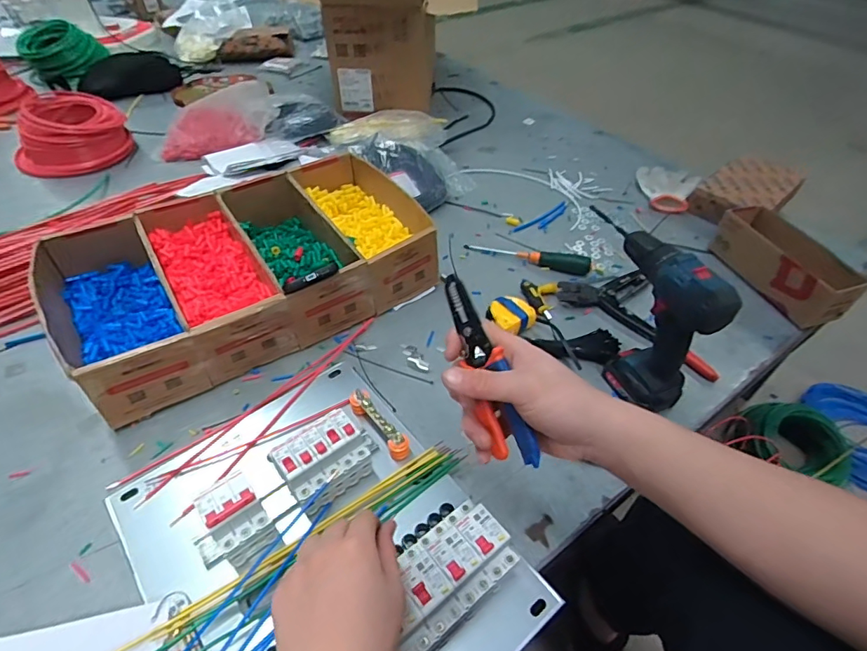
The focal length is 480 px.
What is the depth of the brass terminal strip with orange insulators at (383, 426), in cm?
60.6
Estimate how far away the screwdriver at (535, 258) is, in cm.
88.2
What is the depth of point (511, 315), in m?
0.73
